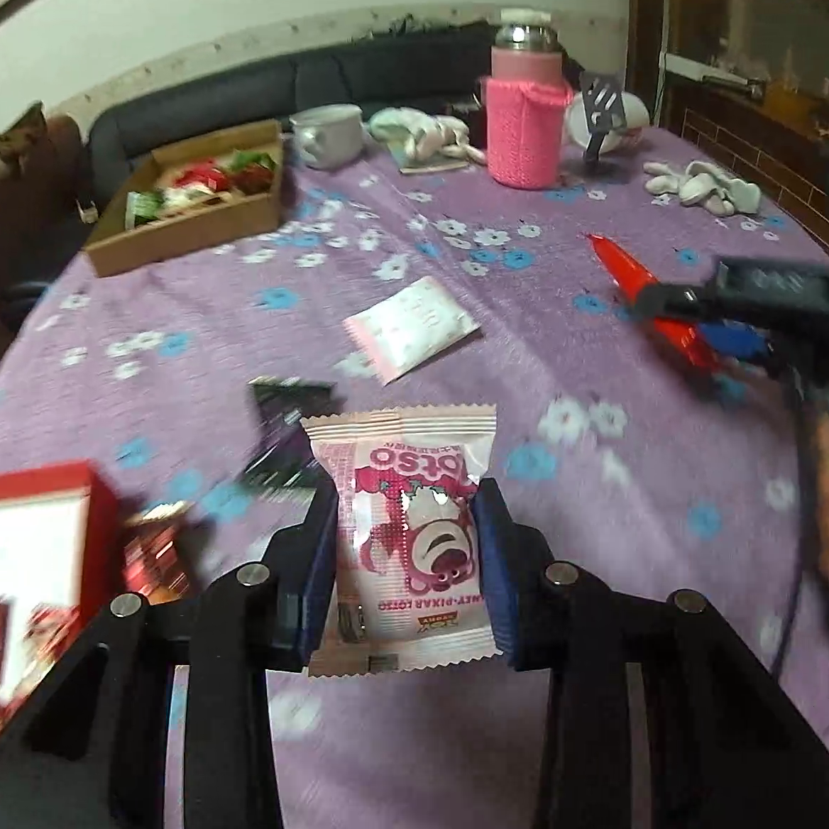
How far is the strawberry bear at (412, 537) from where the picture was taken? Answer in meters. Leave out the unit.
0.099

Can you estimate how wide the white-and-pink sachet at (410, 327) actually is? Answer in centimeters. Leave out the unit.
6.2

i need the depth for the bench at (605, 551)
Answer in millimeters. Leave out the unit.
162

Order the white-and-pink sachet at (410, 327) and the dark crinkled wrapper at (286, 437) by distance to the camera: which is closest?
dark crinkled wrapper

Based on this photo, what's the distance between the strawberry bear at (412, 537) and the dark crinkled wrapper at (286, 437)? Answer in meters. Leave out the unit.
0.121

